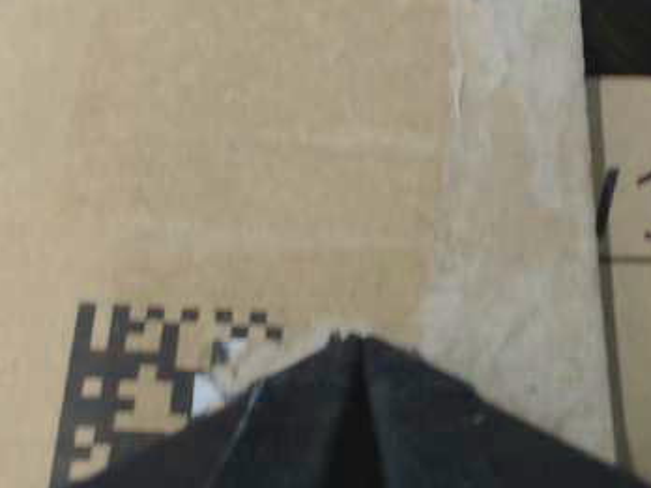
In this image, the depth of the surface at (x=174, y=281) is roughly 18.6 centimeters.
The camera's distance to the surface at (x=403, y=68) comes out to 20.6 centimeters.
Looking through the camera, the surface at (x=257, y=423) is about 12.2 centimeters away.
The range from the camera to the surface at (x=397, y=455) is 11.3 centimeters.
Seen from the camera, the surface at (x=332, y=6) lies at a depth of 21.4 centimeters.
The camera depth at the surface at (x=468, y=169) is 19.5 centimeters.
The distance separating the surface at (x=468, y=169) and the surface at (x=174, y=281) is roughly 5.0 centimeters.
